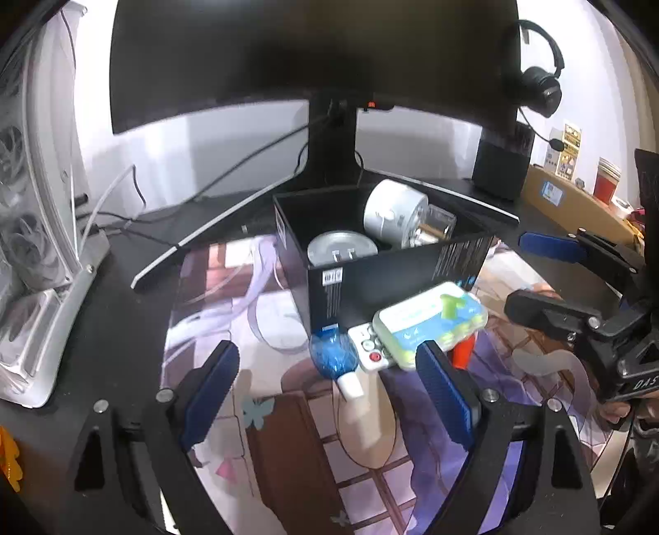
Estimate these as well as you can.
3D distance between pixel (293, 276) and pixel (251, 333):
0.058 m
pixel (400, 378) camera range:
0.163 m
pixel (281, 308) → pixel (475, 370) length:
0.171 m
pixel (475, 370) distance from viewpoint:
0.163 m
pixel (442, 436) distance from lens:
0.126 m
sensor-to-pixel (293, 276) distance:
0.191 m
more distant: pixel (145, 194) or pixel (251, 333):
pixel (145, 194)
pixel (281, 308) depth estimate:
0.216 m
